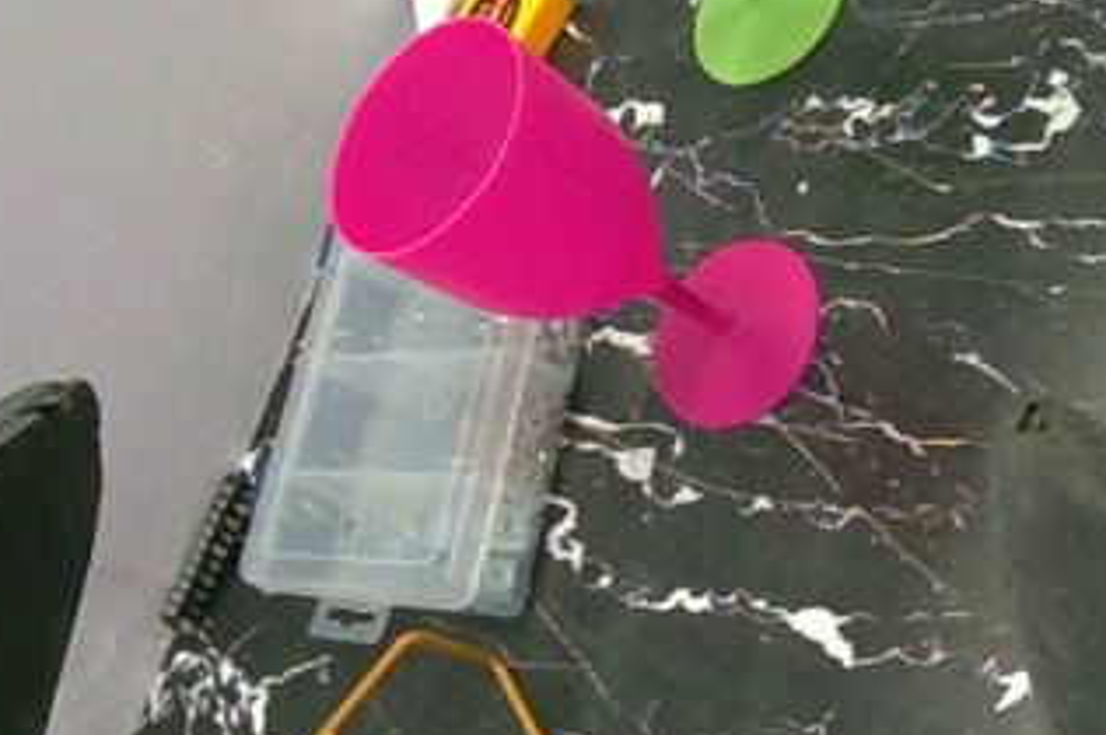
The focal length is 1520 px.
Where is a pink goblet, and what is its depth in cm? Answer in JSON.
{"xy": [495, 187], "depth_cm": 43.5}
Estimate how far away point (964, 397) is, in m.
0.493
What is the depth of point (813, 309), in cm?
55.0
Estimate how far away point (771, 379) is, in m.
0.550
